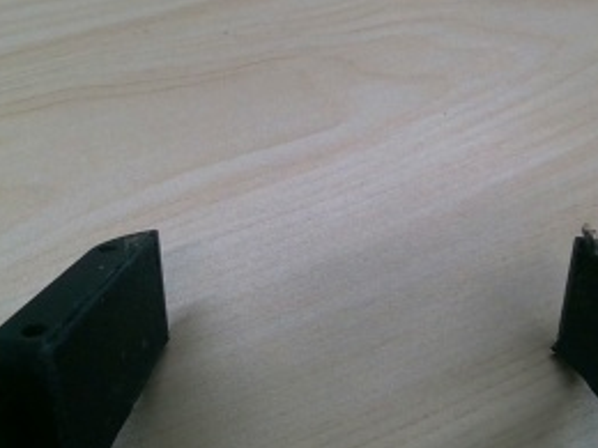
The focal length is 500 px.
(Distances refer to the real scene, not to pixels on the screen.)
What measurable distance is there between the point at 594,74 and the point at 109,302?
0.14 metres

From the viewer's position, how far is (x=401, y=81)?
13.8cm

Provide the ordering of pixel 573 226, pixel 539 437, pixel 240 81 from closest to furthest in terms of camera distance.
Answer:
pixel 539 437 < pixel 573 226 < pixel 240 81

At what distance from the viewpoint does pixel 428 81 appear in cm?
13.7

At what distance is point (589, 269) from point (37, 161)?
0.12 metres

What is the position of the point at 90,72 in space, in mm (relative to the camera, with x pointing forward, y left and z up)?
(142, 58, 42)

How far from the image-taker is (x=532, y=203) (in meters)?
0.12

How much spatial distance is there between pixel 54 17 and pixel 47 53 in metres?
0.02

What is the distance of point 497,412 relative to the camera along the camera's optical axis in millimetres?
94

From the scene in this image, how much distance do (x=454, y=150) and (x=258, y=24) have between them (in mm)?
70

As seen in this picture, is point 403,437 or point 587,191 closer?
point 403,437

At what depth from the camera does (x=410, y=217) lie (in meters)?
0.12

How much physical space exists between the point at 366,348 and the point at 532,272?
4.1cm

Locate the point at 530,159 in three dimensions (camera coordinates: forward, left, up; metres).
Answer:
(0.123, -0.058, 0.016)

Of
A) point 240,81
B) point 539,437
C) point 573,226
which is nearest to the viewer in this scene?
point 539,437

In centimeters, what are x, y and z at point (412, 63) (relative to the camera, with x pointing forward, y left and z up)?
(14.1, -3.2, 4.5)

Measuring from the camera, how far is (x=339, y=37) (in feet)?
0.48

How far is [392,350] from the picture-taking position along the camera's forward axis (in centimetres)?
10.1

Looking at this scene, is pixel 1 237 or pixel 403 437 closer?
pixel 403 437

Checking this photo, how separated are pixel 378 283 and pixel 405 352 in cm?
1.6

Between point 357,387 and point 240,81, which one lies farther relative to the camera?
point 240,81

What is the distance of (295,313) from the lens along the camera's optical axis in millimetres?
105

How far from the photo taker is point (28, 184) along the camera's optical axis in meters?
0.12
